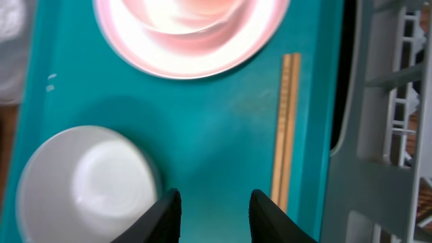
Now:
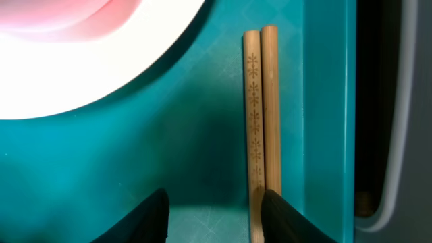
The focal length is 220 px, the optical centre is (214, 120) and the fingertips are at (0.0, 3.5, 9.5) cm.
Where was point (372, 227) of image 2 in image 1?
[334, 152]
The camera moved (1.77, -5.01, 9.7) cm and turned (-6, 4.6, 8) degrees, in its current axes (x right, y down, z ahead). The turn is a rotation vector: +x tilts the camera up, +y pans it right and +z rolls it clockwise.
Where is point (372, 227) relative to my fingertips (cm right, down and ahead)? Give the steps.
In image 1: (334, 152)
Lens distortion: small
With the camera's turn undone = (334, 152) rotated by (6, -4.6, -8) degrees = (313, 113)
Disparity in y = 113 − 227 = -114 px
Pixels from centre = 113 − 120 = -7 px
Depth = (focal length × move down − pixels from centre × move ahead) / disparity = (220 × (-5.01) − (-7) × 9.7) / (-114) = (-1102.2 − (-67.9)) / (-114) = -1034.3 / (-114) = 9.1 cm
Right of the camera = (x − centre x) × depth / focal length = (372 − 214) × 9.1 / 220 = 6.5 cm
Down from the camera = (y − centre y) × depth / focal length = (227 − 120) × 9.1 / 220 = 4.4 cm
Offset = (right, down, depth) − fingertips = (6.5, 4.4, 9.1) − (0.0, 3.5, 9.5) = (6.5, 0.9, -0.4) cm
Would the fingertips close on that exact spot? no
